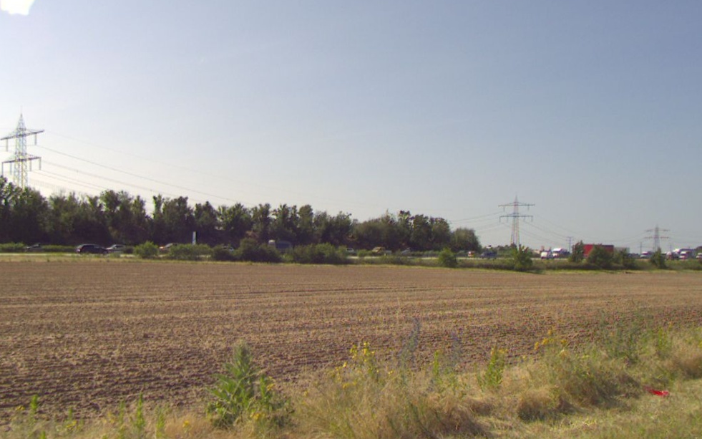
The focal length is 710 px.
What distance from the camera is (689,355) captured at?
36.5 ft

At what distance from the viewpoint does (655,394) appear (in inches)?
360

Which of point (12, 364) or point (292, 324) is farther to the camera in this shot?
point (292, 324)

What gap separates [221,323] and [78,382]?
8487 mm

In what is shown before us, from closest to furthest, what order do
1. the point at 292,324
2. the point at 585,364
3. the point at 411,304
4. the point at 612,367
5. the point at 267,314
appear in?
the point at 585,364, the point at 612,367, the point at 292,324, the point at 267,314, the point at 411,304

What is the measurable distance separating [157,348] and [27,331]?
13.0 feet

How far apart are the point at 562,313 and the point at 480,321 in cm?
507

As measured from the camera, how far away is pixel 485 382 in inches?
337

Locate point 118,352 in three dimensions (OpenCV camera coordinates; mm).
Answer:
(-3997, 2200, 11677)

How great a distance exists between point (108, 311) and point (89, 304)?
11.4 feet

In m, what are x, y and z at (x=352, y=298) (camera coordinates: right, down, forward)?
(-0.02, 3.06, 28.50)

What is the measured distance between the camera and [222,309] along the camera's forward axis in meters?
21.7

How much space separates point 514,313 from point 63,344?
588 inches

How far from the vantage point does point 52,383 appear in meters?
8.98

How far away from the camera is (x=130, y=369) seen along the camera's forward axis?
34.1 ft

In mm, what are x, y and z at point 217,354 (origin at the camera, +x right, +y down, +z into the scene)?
(-2369, 2292, 12277)

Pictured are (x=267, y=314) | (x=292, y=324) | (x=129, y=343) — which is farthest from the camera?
(x=267, y=314)

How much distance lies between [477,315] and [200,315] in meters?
8.33

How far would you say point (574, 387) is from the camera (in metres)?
8.70

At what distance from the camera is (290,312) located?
21.4 meters

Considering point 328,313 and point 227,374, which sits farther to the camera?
point 328,313

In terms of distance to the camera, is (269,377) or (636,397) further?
(269,377)

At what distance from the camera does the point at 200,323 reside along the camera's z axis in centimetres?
1754
